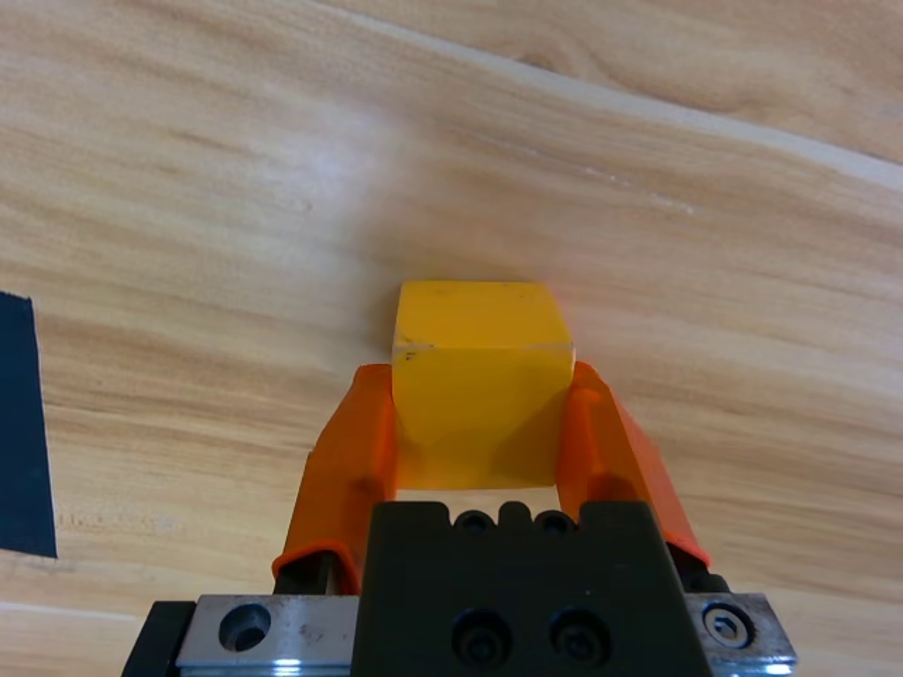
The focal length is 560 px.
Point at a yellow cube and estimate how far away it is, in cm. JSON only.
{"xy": [484, 349], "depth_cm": 11.9}
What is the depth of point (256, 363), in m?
0.161
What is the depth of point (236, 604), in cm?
7.9
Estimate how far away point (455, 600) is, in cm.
6.8
